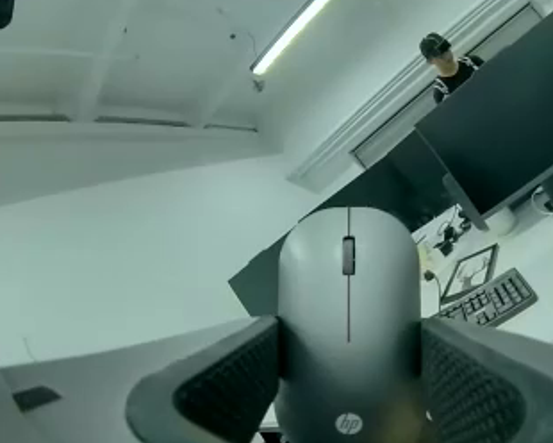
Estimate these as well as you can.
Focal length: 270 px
**Question:** How far off is point (x=412, y=143) from whoever took this picture? [centimetres]
**Answer:** 97.7 centimeters

**Question:** Give me the depth of point (x=213, y=4). [centimetres]
**Answer:** 224.8 centimeters

**Question:** how far past point (x=380, y=408) is point (x=354, y=142), depth-wise
[centimetres]
**Answer:** 357.6 centimeters

**Question:** Give the depth of point (x=302, y=142) relative to the camera. [centimetres]
**Answer:** 400.2 centimeters

